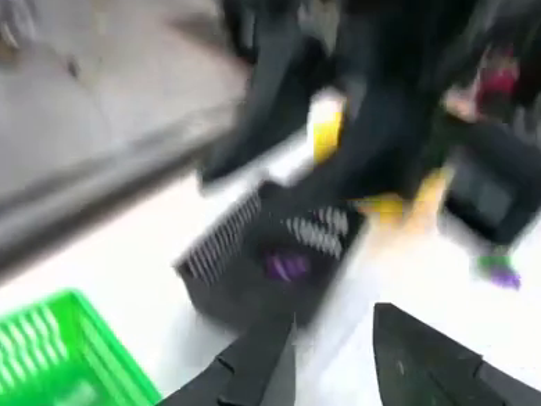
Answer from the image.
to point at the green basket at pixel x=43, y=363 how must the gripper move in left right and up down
Left: 7.1 inches, down: 4.8 inches.
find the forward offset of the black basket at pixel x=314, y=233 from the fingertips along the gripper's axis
12.6 inches.
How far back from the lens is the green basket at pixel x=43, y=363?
11.8 inches.
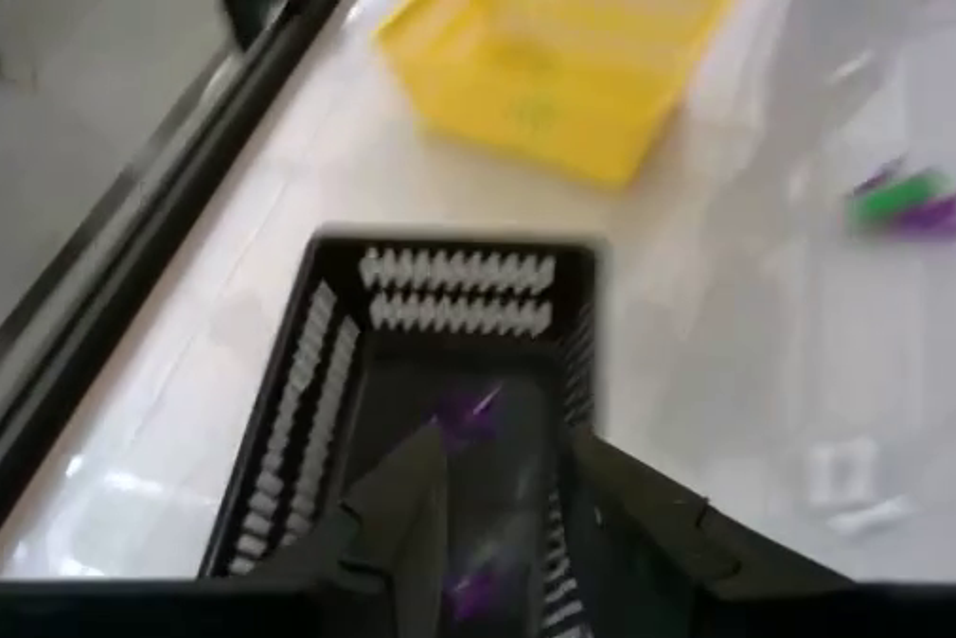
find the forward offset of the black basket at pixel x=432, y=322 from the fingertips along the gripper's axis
6.0 inches.
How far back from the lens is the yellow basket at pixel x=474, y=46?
14.4 inches.
